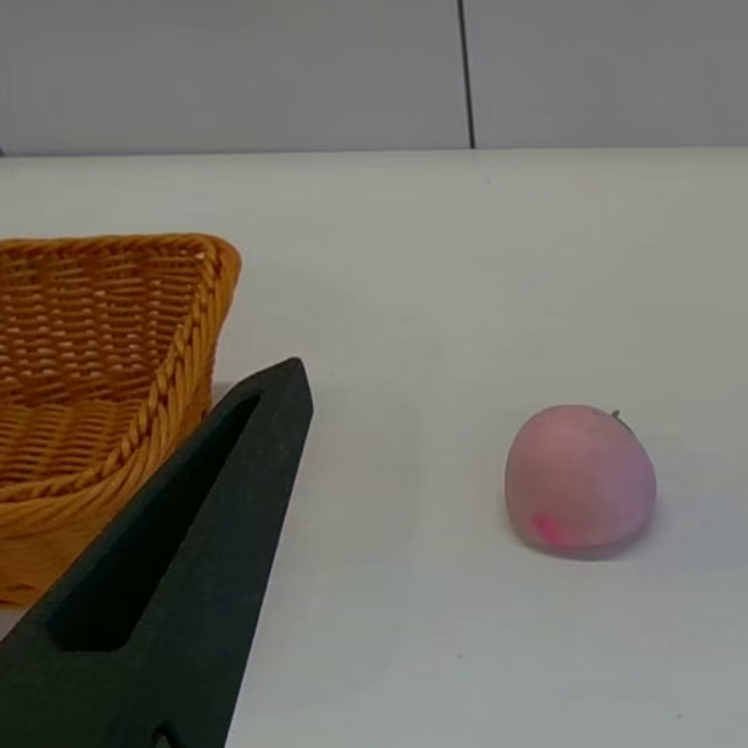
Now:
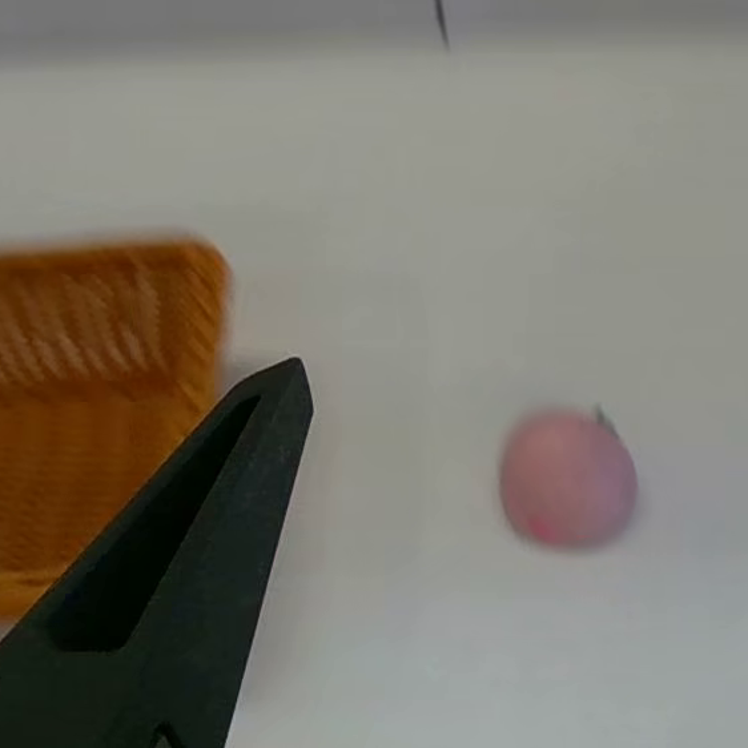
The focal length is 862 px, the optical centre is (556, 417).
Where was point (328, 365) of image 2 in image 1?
[330, 390]
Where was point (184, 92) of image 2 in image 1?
[223, 186]
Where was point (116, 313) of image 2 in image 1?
[117, 306]
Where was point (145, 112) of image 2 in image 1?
[184, 199]
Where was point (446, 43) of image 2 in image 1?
[475, 155]
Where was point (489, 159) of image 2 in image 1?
[510, 235]
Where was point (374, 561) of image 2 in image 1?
[357, 563]
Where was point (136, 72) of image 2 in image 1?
[181, 172]
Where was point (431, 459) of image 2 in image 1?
[431, 472]
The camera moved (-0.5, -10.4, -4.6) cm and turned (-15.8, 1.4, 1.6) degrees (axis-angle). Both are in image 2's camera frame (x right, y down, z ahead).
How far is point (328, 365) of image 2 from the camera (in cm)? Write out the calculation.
Same point in image 1: (330, 390)
Lens distortion: small
Corrected for the turn = (330, 390) rotated by (15.8, -1.4, -1.6) degrees = (292, 150)
Parallax in y = 150 − 365 = -215 px
Pixels from centre = 150 − 417 = -267 px
Depth = (focal length × move down − pixels from centre × move ahead) / parallax = (862 × (-10.4) − (-267) × (-4.6)) / (-215) = (-8964.8 − 1228.2) / (-215) = -10193 / (-215) = 47.4 cm
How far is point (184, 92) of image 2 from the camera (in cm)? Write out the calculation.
Same point in image 1: (223, 186)
Lens distortion: small
Corrected for the turn = (223, 186) rotated by (15.8, -1.4, -1.6) degrees = (145, -89)
Parallax in y = -89 − 92 = -181 px
Pixels from centre = -89 − 417 = -506 px
Depth = (focal length × move down − pixels from centre × move ahead) / parallax = (862 × (-10.4) − (-506) × (-4.6)) / (-181) = (-8964.8 − 2327.6) / (-181) = -11292.4 / (-181) = 62.4 cm
